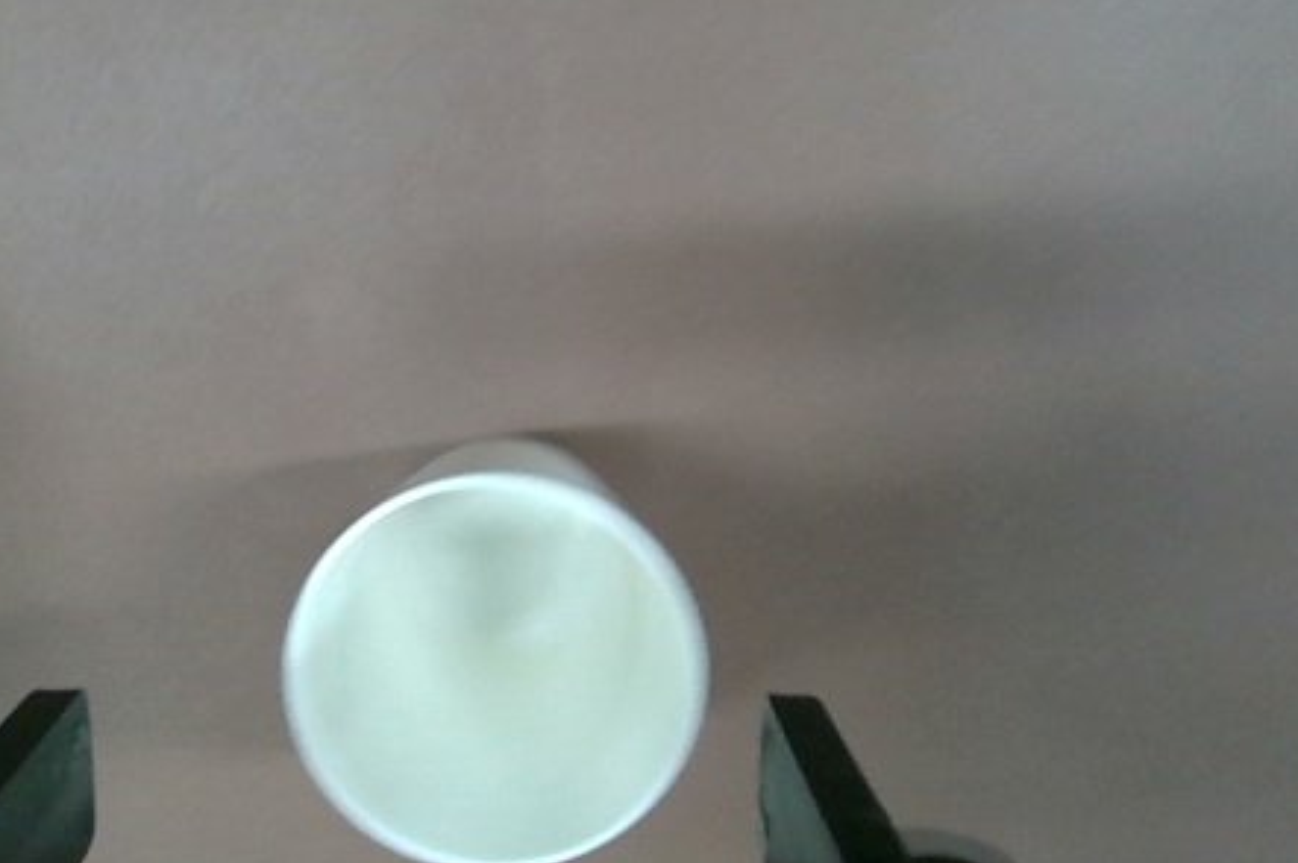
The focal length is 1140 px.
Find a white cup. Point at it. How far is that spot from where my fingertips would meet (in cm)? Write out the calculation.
Where the fingertips would meet: pixel (425, 757), depth ~ 16.4 cm
White cup: pixel (497, 658), depth ~ 28.9 cm
Forward = object depth - fingertip depth = 28.9 - 16.4 = 12.5 cm
Right of the fingertips ~ 1.1 cm
Down from the fingertips ~ 2.2 cm
Total distance = sqrt(forward**2 + right**2 + down**2) = sqrt(12.5**2 + 1.1**2 + 2.2**2) = 12.7 cm
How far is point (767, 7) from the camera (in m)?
0.276
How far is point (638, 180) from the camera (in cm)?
28.2
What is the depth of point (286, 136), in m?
0.283
